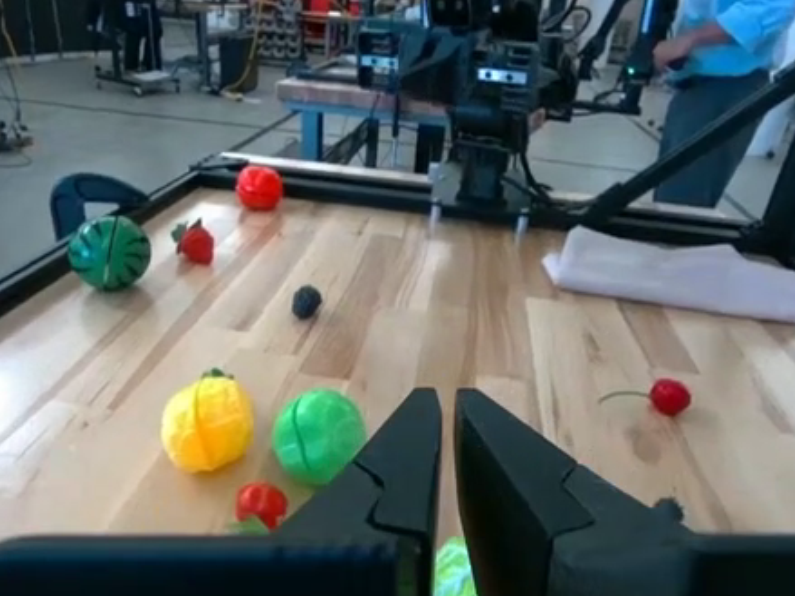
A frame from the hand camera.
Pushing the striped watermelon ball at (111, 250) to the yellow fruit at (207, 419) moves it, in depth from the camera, closer
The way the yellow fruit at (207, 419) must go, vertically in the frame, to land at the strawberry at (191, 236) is up.
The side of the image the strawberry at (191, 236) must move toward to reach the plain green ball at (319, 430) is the right.
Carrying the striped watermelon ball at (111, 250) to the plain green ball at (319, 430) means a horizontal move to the right in the frame.
